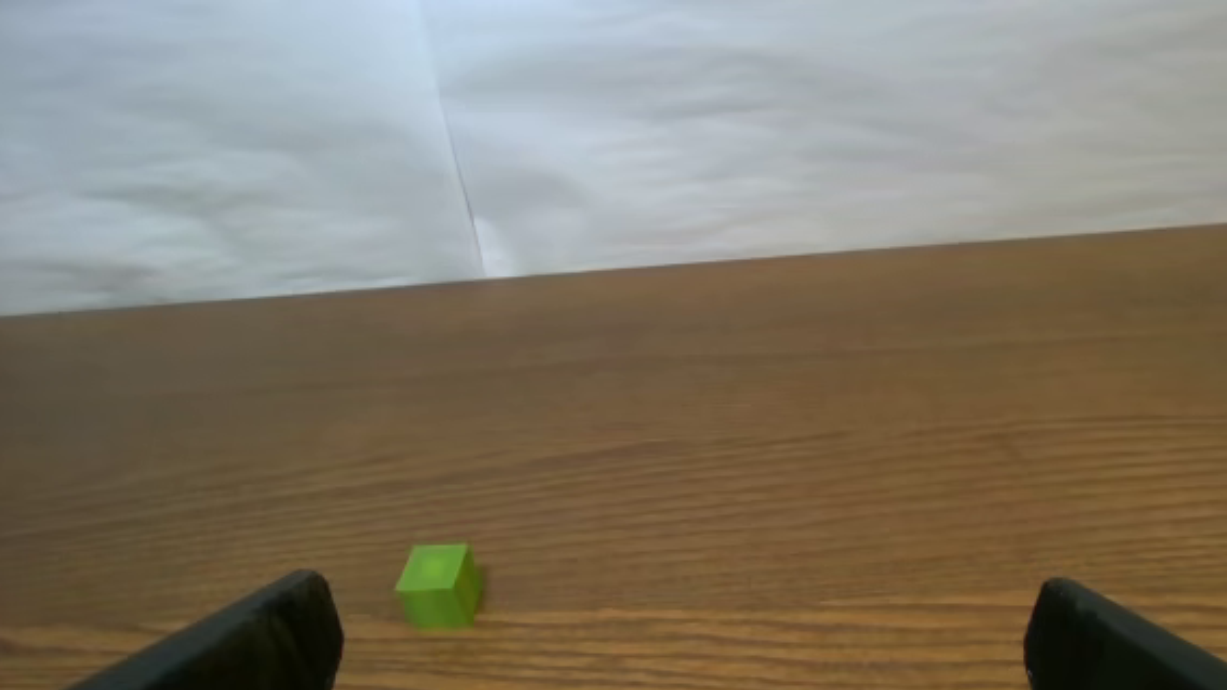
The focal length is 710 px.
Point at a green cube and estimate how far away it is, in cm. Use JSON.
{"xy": [438, 587], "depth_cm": 30.3}
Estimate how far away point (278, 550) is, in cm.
37.2
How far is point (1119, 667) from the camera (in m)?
0.078
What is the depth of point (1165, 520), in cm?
32.8
